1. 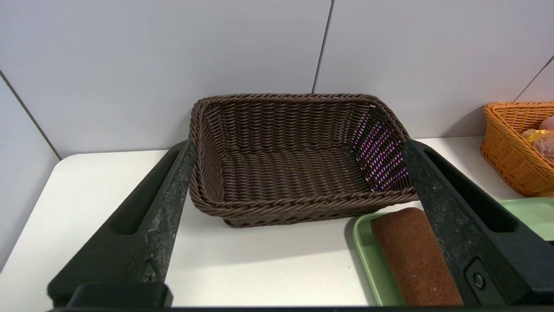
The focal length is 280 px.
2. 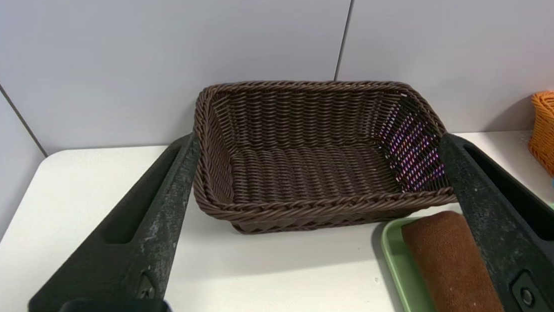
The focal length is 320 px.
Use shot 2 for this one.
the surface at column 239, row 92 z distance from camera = 41.9 centimeters
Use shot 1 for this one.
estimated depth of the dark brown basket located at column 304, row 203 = 31.1 centimeters
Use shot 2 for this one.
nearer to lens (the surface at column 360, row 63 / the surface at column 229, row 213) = The surface at column 229, row 213
